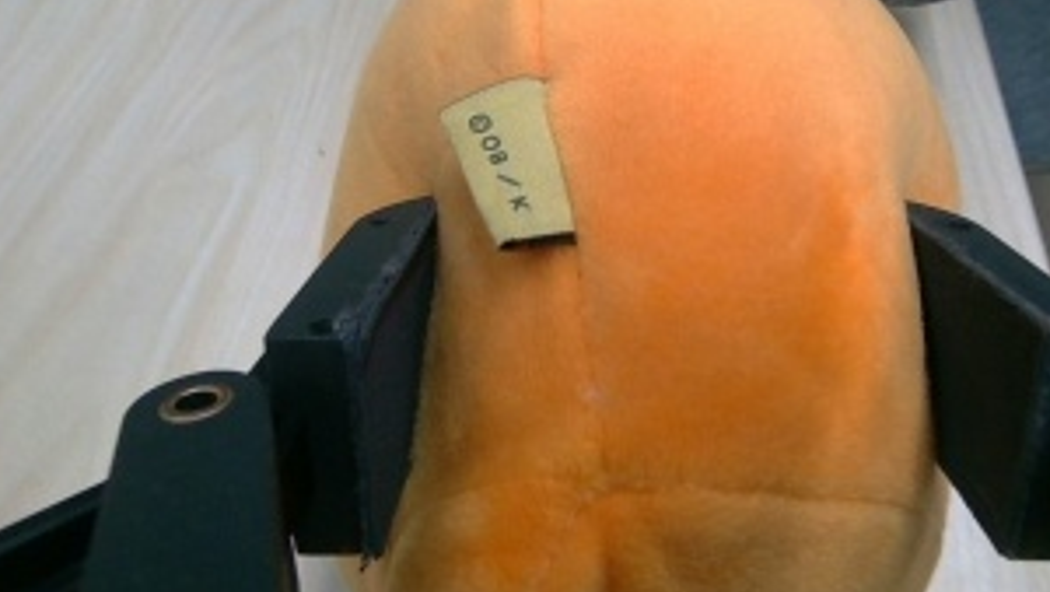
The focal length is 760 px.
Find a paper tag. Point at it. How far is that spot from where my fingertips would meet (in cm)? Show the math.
Where the fingertips would meet: pixel (656, 253), depth ≈ 11.4 cm
Paper tag: pixel (509, 166), depth ≈ 8.0 cm
Forward = object depth - fingertip depth = 8.0 - 11.4 = -3.4 cm
Right of the fingertips ≈ -1.8 cm
Down from the fingertips ≈ -1.1 cm
Distance = √(forward² + right² + down²) = √((-3.4)² + (-1.8)² + (-1.1)²) = 4.0 cm
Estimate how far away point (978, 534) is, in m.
0.157
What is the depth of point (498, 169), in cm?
8.0
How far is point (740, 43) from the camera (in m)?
0.082
